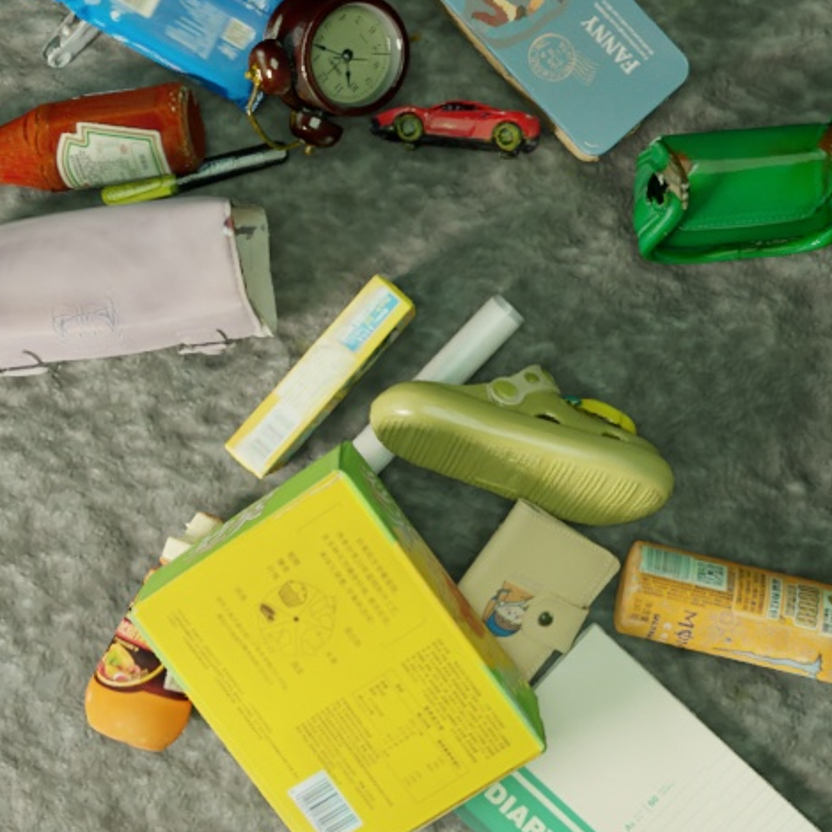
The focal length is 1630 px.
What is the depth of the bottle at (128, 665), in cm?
102.6
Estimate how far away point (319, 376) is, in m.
0.99
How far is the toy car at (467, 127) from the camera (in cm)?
101.7
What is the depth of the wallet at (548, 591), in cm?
100.3
